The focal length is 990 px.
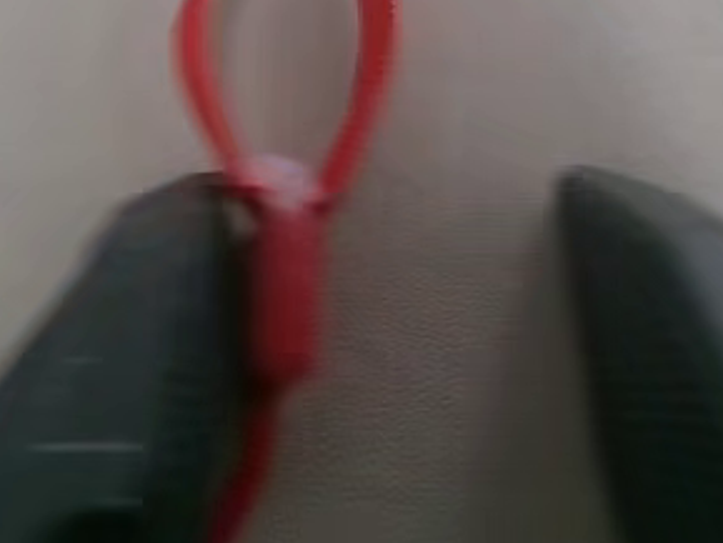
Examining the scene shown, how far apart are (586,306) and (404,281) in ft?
0.060

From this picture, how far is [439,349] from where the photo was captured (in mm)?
102

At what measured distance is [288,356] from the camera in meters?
0.088

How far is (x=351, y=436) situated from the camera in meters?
0.099

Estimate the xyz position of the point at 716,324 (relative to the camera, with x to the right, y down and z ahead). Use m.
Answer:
(0.026, 0.004, 0.075)

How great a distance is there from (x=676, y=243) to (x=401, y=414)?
32 mm

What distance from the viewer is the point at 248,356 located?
88mm

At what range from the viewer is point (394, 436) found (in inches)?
3.88

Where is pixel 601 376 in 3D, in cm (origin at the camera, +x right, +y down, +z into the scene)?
(2.3, 1.0, 9.6)

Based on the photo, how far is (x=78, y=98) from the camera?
111mm

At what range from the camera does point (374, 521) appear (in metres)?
0.096

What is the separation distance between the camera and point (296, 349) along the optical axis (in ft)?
0.291

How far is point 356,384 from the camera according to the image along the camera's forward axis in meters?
0.100

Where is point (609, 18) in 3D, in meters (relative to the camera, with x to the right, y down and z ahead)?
(0.028, -0.029, 0.113)
